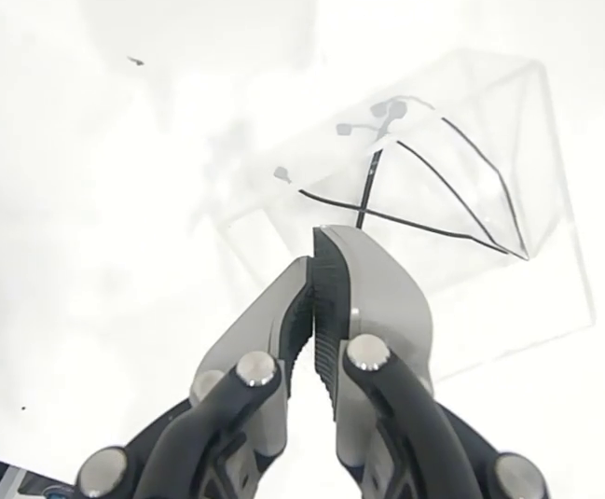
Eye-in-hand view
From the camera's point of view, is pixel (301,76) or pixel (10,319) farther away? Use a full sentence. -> Comparing pixel (301,76) and pixel (10,319), the more distant object is pixel (10,319).
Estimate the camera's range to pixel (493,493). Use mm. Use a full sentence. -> The scene depth at pixel (493,493) is 67 mm.
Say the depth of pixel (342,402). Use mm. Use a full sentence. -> Seen from the camera, pixel (342,402) lies at a depth of 87 mm.
